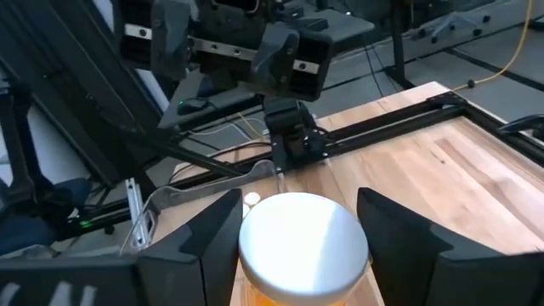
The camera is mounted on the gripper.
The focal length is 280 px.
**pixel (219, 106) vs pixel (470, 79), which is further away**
pixel (470, 79)

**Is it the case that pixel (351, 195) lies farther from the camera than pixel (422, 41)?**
no

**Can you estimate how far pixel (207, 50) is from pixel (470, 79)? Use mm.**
2712 mm

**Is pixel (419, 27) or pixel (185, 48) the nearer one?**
pixel (185, 48)

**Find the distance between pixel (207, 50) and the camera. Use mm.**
230 mm

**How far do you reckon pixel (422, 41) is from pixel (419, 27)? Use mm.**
197 mm

